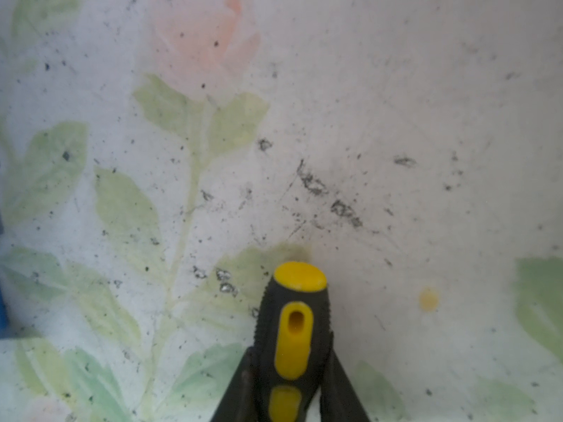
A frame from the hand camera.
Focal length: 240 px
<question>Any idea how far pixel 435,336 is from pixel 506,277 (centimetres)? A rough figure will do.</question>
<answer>3</answer>
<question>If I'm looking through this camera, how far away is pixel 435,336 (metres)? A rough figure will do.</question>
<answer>0.09</answer>
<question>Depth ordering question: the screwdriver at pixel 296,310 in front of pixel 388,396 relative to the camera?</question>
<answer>yes</answer>
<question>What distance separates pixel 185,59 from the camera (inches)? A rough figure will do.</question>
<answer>4</answer>
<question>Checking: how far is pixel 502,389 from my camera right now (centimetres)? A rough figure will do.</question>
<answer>8</answer>
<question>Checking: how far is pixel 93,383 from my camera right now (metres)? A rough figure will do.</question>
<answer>0.11</answer>
